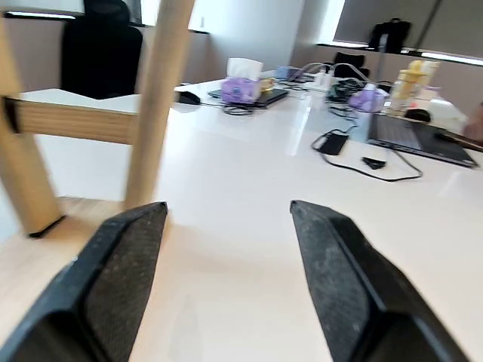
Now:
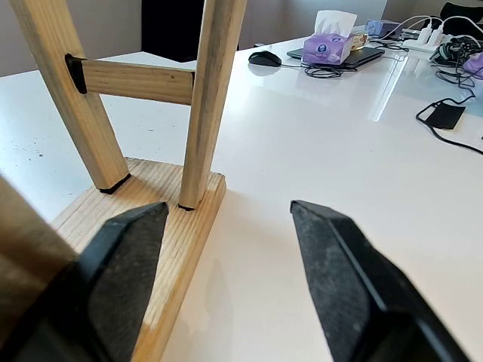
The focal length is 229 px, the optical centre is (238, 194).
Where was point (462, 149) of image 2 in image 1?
[347, 171]
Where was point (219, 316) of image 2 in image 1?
out of view
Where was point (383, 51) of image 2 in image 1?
[287, 92]
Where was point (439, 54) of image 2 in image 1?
[331, 93]
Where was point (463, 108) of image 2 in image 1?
[347, 136]
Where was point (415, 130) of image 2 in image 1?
[311, 158]
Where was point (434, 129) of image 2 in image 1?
[325, 155]
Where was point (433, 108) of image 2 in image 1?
[325, 138]
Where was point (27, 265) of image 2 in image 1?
on the gripper
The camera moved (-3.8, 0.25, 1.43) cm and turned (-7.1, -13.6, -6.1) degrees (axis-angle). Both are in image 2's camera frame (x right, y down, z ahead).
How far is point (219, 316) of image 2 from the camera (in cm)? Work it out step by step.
Same point in image 1: out of view, so can't triangulate
Estimated depth ≈ 15.6 cm
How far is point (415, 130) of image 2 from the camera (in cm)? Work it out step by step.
Same point in image 1: (311, 158)
Lens distortion: small
With the camera's turn undone = (311, 158) rotated by (7.1, 13.6, 6.1) degrees = (386, 134)
Shift in x = 386 − 415 = -29 px
Pixels from centre = 386 − 238 = 148 px
Depth = (focal length × move right − pixels from centre × move ahead) / shift = (229 × (-3.8) − 148 × 1.43) / (-29) = (-870.2 − 211.64) / (-29) = -1081.84 / (-29) = 37.3 cm
